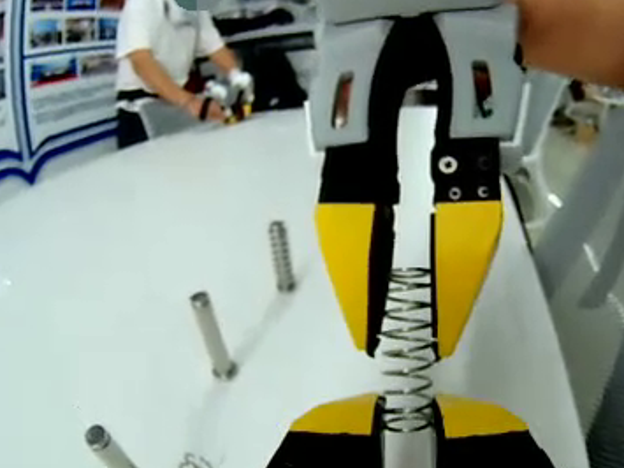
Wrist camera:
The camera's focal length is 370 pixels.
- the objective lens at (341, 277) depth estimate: Not visible
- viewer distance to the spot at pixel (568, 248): 275 mm
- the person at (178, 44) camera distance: 1291 mm
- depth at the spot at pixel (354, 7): 127 mm
